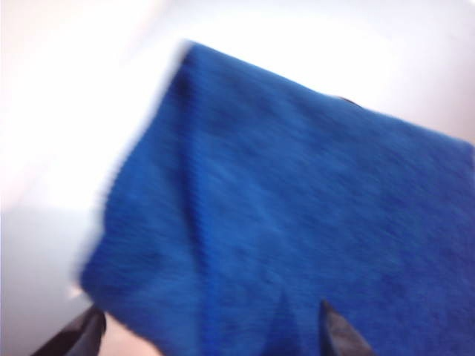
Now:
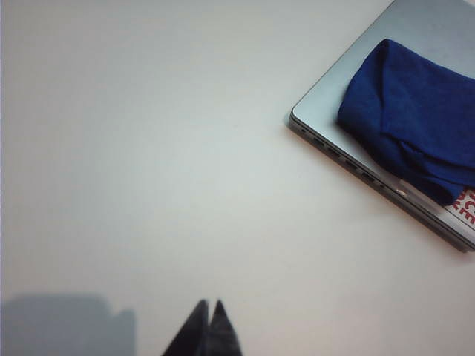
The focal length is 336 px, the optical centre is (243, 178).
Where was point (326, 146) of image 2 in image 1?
out of view
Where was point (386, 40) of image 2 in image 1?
[193, 49]
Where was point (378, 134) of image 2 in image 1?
out of view
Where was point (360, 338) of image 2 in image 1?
out of view
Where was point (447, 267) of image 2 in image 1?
out of view
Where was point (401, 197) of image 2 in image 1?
out of view
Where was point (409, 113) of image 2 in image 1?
[258, 278]
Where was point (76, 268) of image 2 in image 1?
out of view
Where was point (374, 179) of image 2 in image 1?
out of view
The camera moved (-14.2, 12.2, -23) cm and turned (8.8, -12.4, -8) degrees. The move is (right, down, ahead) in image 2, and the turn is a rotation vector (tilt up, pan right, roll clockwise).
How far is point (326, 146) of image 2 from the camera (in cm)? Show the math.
In image 1: out of view, so can't triangulate
Estimated depth ≈ 35.4 cm
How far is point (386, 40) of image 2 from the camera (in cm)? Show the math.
In image 1: (193, 49)
Lens distortion: small
With the camera's turn undone = (193, 49) rotated by (-8.8, 12.4, 8) degrees = (281, 105)
Shift in x = 281 - 386 = -105 px
Pixels from centre = 281 - 243 = 38 px
Depth = (focal length × move right - pixels from centre × move ahead) / shift = (336 × (-14.2) - 38 × (-23)) / (-105) = (-4771.2 - (-874)) / (-105) = -3897.2 / (-105) = 37.1 cm
